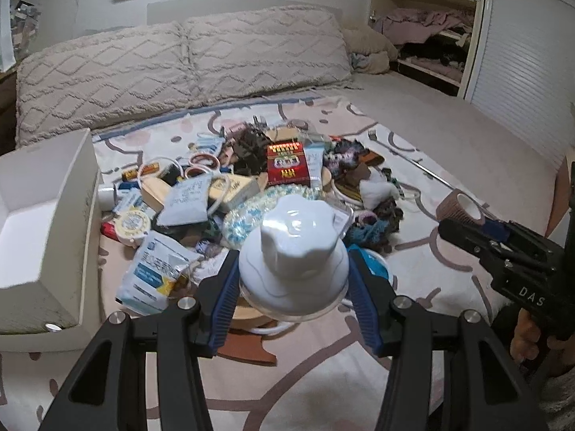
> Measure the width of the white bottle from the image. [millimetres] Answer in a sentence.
The white bottle is roughly 50 mm across.
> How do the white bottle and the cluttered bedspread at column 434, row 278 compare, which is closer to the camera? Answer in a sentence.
Between the cluttered bedspread and the white bottle, the nearer to the camera turns out to be the white bottle.
